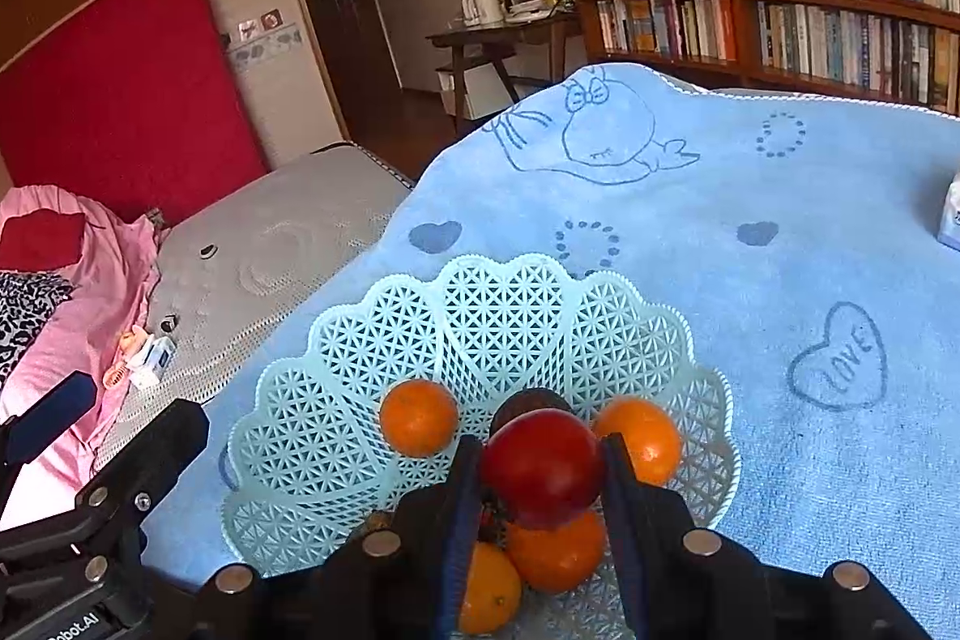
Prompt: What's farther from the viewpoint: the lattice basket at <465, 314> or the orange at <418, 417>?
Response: The lattice basket is deeper.

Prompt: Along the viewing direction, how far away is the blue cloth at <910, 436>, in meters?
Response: About 0.19 m from the camera.

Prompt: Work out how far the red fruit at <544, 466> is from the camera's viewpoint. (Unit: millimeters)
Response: Depth: 105 mm.

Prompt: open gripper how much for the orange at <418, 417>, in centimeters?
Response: About 4 cm.

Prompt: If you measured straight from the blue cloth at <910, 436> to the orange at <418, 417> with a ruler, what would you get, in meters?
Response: Roughly 0.24 m.

